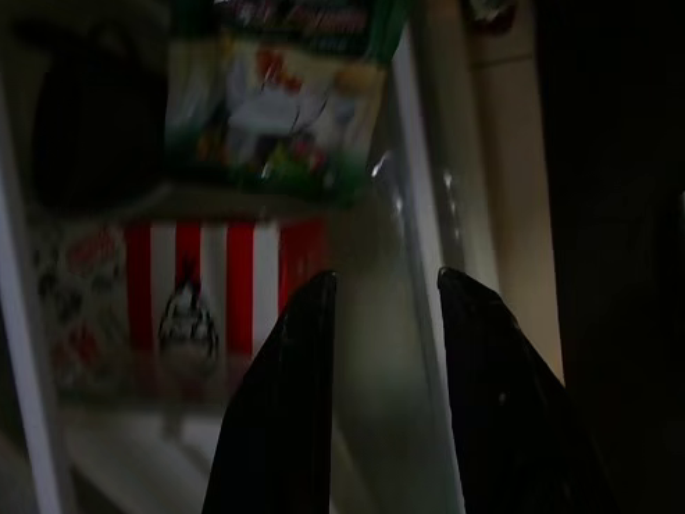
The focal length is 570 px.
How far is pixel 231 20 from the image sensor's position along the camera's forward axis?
1.208 feet

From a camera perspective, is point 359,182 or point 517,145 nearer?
point 359,182

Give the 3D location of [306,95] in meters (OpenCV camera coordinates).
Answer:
(-0.024, -0.107, 0.366)

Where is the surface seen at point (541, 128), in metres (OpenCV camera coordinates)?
(0.228, -0.149, 0.637)

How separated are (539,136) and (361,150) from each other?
1.127 ft

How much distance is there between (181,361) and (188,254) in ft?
0.214

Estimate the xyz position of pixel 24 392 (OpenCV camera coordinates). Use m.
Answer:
(-0.105, 0.044, 0.191)

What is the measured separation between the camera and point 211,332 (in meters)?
0.352

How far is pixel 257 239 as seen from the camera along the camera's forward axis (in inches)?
13.46

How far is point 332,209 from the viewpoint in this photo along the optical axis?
387mm

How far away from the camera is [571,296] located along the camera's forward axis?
0.701 metres

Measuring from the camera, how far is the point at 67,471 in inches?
7.92

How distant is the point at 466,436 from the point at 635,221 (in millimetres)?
657

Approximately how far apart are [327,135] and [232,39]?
9.1cm

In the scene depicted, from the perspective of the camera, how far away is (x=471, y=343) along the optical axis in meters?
0.087

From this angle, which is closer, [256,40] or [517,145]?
[256,40]

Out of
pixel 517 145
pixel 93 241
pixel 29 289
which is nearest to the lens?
pixel 29 289

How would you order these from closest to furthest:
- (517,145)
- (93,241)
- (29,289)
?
1. (29,289)
2. (93,241)
3. (517,145)

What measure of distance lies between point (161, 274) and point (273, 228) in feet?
0.249

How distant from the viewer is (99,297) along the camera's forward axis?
341 millimetres

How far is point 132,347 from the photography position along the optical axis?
0.358m

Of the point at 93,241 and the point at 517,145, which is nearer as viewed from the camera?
the point at 93,241

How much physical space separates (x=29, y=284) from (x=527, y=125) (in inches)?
22.38
